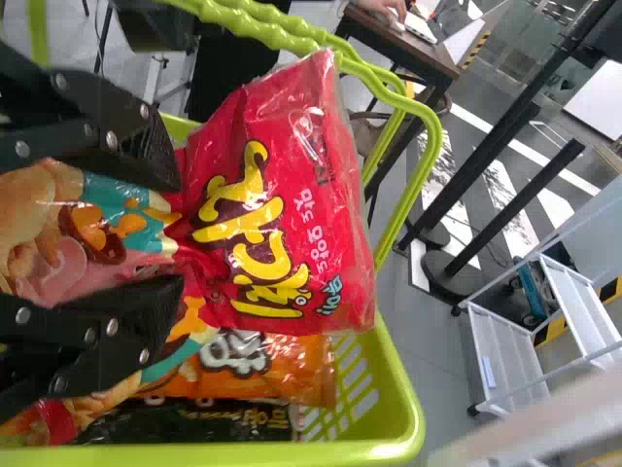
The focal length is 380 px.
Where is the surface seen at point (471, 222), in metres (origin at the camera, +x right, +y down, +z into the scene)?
(1.061, -0.060, 2.591)

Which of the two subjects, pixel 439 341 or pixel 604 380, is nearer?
pixel 604 380

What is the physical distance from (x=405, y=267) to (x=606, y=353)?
0.911 m

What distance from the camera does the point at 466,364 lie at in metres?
1.652

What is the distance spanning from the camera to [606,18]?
1.251m

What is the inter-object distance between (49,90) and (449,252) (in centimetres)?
225.3

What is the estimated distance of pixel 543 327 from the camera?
1843 mm

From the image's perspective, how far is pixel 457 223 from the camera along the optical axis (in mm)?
2487

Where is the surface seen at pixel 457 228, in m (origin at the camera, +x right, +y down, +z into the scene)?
(0.906, -0.019, 2.443)

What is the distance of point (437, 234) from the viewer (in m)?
2.190

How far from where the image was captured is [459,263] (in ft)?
6.244

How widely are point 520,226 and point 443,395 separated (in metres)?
1.941

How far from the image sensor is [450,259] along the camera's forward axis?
6.817ft

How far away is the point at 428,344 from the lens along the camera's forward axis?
1.649 m

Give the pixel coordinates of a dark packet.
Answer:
(213, 419)

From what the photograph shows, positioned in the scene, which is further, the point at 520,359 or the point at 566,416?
the point at 520,359

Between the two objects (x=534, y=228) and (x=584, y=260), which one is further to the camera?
(x=534, y=228)

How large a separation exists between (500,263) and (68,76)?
262.2cm
